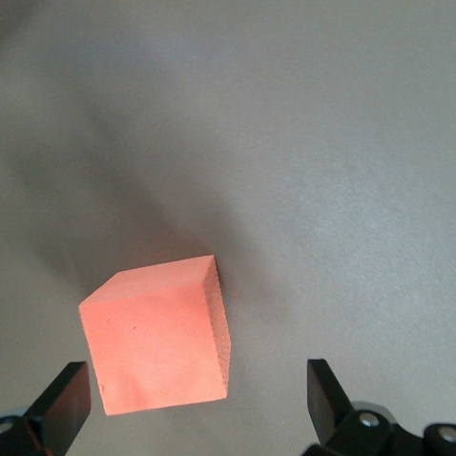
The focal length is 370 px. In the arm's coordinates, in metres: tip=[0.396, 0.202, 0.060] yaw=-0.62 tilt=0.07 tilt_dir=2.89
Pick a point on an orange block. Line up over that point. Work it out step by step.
Orange block: pixel (159, 348)
Where the gripper would land: (201, 355)
Gap right in the image ≈ -0.020 m
Gap up in the image ≈ 0.003 m
Image right, in the arm's axes = (cos(yaw), sin(yaw)) = (cos(-0.62), sin(-0.62)) = (0.814, -0.581)
Image up, in the arm's axes = (-sin(yaw), cos(yaw)) = (0.581, 0.814)
Move = gap right · image right + gap up · image up = -0.020 · (0.814, -0.581) + 0.003 · (0.581, 0.814) = (-0.015, 0.014) m
Target = tip + move = (0.396, 0.202) + (-0.015, 0.014) = (0.381, 0.216) m
Length of the move = √((-0.015)² + 0.014²) = 0.021 m
Lined up to begin with (within 0.02 m)? 0.021 ≥ 0.02, so no
